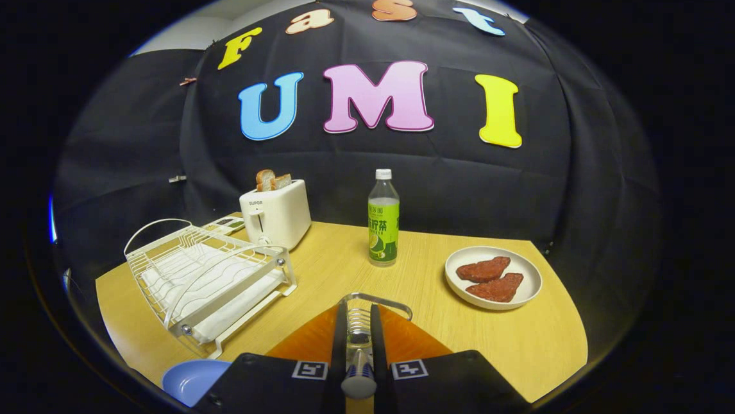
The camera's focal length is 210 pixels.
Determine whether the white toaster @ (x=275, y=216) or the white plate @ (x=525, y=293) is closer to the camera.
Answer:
The white plate
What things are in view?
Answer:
Toaster with bread, bottle, dish rack, plate of meat-like pieces, blue dish, metal utensil, colourful letters
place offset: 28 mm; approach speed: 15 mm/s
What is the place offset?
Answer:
The place offset is 28 mm.
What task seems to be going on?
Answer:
Gripping a metal whisk-like utensil
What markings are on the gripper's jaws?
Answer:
There are black-and-white square tags on them.
